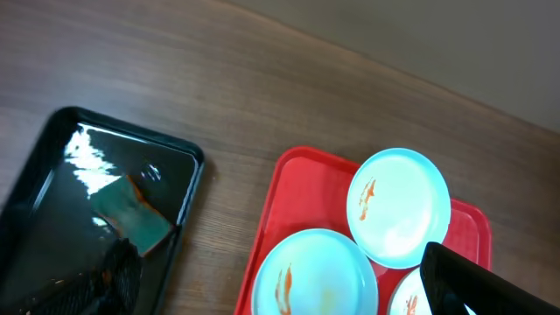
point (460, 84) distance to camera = 533mm
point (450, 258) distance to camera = 80mm
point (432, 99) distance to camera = 534mm
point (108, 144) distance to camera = 373mm
